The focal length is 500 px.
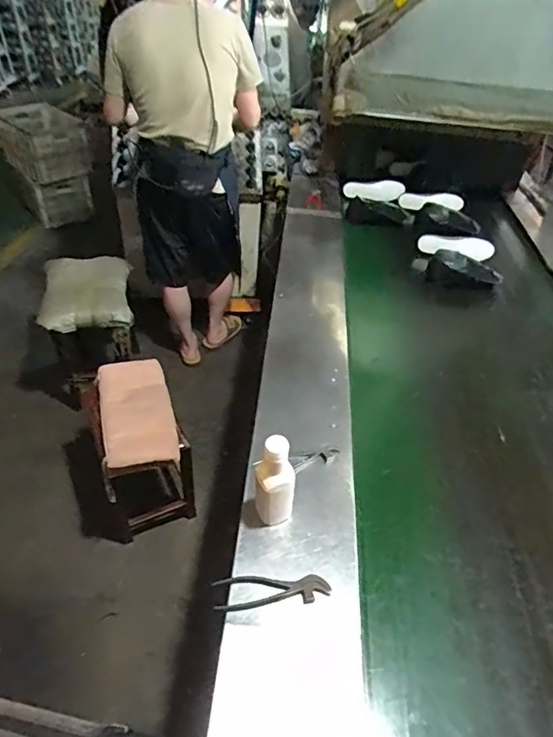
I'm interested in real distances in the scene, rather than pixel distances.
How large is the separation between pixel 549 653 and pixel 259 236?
2.344m

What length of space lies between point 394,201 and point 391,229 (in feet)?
0.663

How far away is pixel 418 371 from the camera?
1858mm

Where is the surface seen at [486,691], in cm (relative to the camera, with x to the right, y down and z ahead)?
(33.2, 51.1, 77.1)

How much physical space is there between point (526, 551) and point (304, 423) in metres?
0.525

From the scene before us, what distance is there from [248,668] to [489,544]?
1.761 ft

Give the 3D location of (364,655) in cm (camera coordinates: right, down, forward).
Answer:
(14.3, 46.9, 80.0)

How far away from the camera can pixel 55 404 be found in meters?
2.083

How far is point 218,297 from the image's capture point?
7.741 feet

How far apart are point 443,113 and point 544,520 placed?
1731mm

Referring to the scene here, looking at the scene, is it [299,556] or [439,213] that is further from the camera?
[439,213]

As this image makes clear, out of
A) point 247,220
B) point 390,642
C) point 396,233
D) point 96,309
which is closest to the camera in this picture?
point 390,642

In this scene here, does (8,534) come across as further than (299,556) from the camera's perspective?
Yes

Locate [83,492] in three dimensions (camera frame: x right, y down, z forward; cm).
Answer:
(-68.5, 44.0, 176.3)

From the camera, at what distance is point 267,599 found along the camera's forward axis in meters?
0.833

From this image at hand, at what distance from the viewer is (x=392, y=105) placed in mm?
2062

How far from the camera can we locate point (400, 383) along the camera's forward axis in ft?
6.182

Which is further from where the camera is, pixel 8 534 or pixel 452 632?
pixel 8 534

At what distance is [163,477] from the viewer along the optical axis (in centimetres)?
165.9

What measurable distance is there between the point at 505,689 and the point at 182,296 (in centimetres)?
181.3

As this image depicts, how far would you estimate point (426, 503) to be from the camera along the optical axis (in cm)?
107.8

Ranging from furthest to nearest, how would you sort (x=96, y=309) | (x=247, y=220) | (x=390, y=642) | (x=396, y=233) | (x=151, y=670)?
(x=247, y=220) → (x=396, y=233) → (x=96, y=309) → (x=151, y=670) → (x=390, y=642)

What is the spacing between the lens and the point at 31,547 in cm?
165.3
